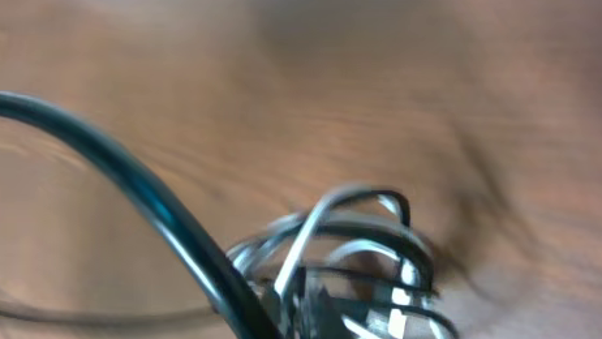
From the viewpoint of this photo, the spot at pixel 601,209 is 21.6 cm away.
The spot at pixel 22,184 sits 59.5 cm from the camera.
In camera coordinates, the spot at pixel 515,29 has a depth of 25.8 cm.
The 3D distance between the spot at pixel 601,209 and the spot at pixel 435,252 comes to 8.6 cm.
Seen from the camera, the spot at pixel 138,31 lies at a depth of 50.0 cm.
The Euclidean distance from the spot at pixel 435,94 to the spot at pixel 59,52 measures 57.6 cm.
